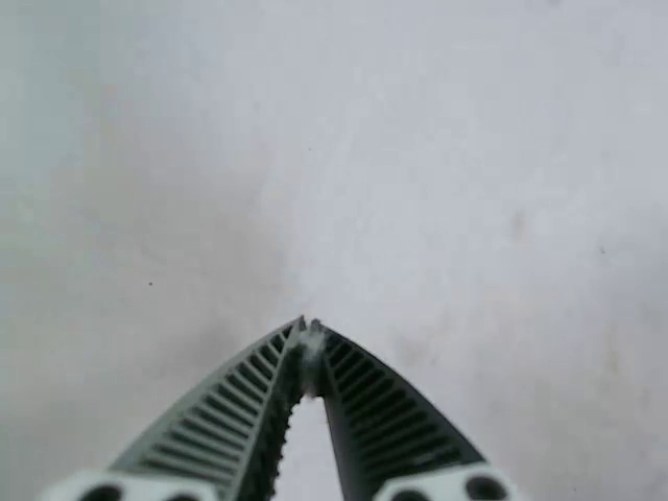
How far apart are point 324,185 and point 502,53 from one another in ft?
0.250

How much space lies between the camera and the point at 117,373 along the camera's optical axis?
15.0 cm

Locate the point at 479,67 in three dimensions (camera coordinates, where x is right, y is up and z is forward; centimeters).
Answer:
(5.0, 6.3, 16.1)

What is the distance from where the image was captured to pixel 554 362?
0.153 metres

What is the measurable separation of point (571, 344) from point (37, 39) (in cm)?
20.4

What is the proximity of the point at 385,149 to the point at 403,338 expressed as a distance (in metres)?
0.063

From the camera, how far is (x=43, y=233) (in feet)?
0.502

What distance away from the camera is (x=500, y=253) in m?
0.156

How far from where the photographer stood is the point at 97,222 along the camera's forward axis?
0.154 metres

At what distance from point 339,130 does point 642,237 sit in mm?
107

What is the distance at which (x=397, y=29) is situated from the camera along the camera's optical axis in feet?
0.531

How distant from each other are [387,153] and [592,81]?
2.94 inches

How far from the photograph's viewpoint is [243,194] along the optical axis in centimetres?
15.6

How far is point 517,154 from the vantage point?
0.159 meters

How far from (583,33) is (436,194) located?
0.252 ft

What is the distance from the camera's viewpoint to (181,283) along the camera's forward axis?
0.153m

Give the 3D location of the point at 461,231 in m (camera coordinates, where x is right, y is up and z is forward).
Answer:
(0.042, 0.007, 0.156)

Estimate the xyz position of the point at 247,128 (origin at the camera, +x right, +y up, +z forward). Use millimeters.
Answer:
(-29, 41, 157)
